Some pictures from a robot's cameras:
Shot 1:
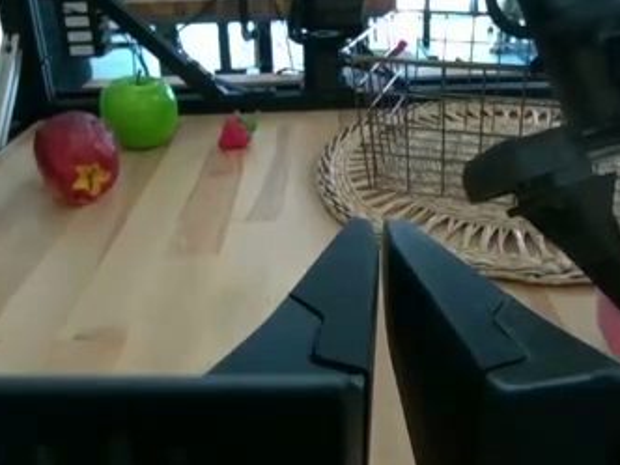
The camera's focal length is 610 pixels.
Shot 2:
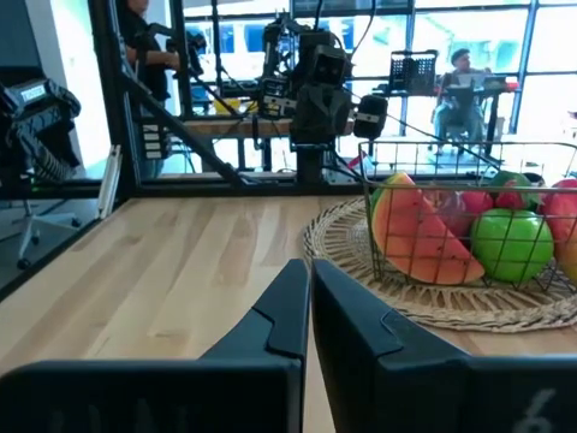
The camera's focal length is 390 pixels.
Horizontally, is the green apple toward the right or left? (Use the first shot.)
left
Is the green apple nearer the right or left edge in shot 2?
right
